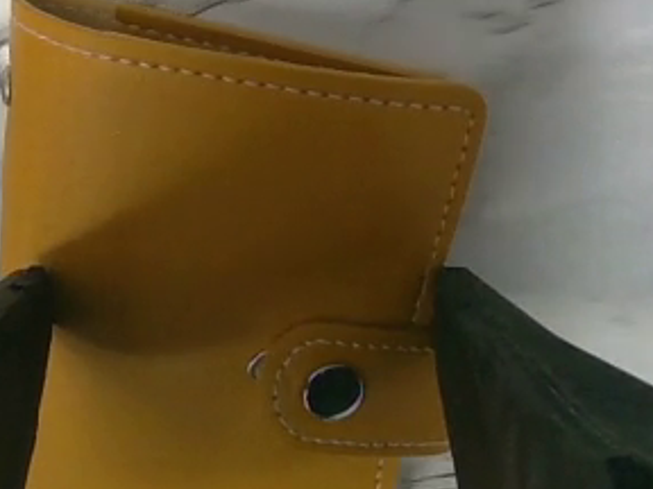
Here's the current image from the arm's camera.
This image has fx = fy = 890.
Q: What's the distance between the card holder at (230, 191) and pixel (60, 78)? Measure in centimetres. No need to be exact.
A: 3 centimetres
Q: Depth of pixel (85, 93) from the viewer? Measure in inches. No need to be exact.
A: 5 inches
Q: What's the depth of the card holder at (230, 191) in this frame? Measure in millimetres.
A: 133 millimetres
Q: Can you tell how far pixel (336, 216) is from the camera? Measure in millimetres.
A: 135 millimetres
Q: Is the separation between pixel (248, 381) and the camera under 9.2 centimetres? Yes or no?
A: no
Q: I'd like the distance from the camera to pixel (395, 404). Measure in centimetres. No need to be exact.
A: 15 centimetres
